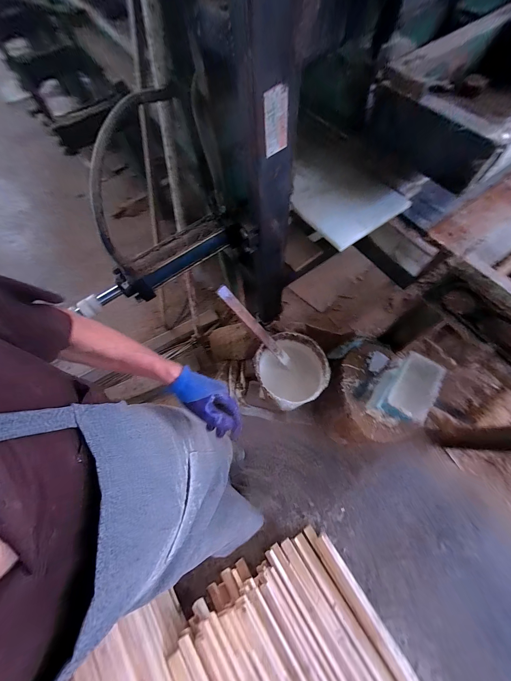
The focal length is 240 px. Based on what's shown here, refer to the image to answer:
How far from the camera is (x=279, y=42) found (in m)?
0.386

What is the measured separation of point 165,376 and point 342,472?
1147mm

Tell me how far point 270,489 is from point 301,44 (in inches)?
56.85

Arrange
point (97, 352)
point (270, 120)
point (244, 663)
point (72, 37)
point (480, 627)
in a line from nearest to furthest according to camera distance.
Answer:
point (97, 352), point (270, 120), point (244, 663), point (72, 37), point (480, 627)

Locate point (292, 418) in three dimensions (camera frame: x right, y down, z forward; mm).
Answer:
(187, 392, 1232)

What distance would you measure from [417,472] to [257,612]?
2.962 ft

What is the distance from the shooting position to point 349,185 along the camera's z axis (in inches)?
31.23

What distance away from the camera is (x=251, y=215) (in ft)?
2.044

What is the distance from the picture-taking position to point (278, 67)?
1.347 ft

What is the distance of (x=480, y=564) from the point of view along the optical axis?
3.575ft

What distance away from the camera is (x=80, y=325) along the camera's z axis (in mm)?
392

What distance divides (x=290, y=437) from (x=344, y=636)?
2.455 ft

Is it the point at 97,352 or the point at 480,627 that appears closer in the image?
the point at 97,352

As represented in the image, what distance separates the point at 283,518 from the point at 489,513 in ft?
3.097

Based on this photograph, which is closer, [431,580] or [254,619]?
[254,619]

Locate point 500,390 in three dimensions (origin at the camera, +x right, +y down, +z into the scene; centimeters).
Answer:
(121.0, 24.5, 120.6)

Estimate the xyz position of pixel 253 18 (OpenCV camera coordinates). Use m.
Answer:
(-0.003, -0.461, 0.349)

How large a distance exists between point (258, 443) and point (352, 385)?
620 millimetres

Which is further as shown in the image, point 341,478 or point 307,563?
point 341,478

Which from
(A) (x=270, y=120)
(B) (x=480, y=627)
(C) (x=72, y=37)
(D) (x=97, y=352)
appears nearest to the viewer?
(D) (x=97, y=352)

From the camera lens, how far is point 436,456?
1.180 metres

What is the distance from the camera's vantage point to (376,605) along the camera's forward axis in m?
1.039

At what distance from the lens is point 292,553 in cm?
103.4
